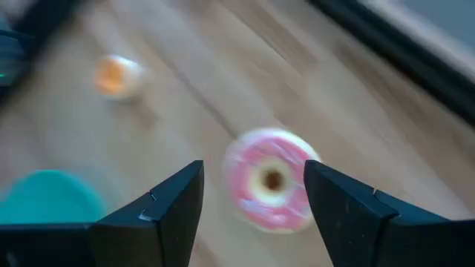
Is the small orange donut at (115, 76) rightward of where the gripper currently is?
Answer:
No
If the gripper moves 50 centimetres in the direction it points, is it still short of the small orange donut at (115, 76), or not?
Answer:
No
